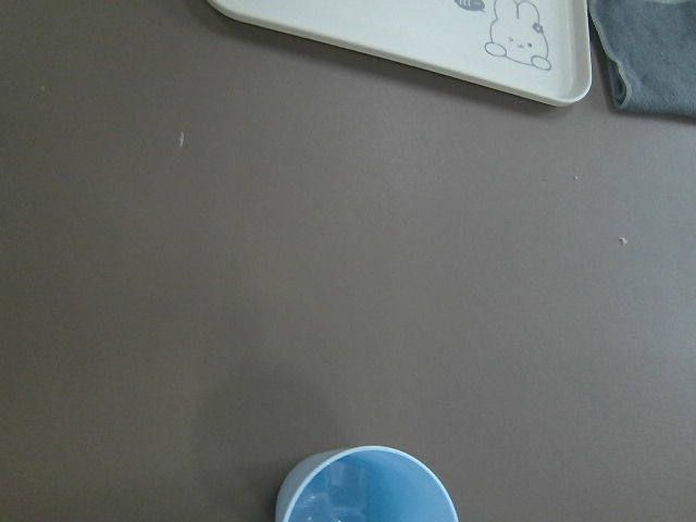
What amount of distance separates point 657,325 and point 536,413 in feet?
0.416

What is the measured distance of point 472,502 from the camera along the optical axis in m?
0.300

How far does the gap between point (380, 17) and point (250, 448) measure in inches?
12.02

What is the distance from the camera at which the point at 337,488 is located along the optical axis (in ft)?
0.888

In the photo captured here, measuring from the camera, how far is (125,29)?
1.029ft

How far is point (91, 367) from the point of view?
262mm

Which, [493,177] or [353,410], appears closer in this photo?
[353,410]

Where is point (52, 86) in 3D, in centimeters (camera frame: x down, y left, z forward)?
(-10.3, 17.2, 29.3)

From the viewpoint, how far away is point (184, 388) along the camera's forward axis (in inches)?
10.70

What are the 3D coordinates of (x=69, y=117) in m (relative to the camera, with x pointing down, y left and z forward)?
(-0.084, 0.161, 0.291)

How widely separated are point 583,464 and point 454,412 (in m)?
0.097

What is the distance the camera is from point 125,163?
11.55 inches

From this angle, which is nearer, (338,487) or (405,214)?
(338,487)

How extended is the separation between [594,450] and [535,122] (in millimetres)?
239

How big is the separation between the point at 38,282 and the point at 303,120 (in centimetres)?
18.3

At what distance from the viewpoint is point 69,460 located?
0.249 meters

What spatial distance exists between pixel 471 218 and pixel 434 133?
2.61 inches

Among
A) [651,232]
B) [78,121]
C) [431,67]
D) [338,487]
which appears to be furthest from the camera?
[651,232]

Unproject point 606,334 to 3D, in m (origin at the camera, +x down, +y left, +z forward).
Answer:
(0.050, -0.182, 0.358)

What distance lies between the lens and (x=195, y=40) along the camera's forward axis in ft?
1.068

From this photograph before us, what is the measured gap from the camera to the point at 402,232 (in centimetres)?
33.3

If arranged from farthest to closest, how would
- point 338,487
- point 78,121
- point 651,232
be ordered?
1. point 651,232
2. point 78,121
3. point 338,487

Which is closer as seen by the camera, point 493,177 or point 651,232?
point 493,177
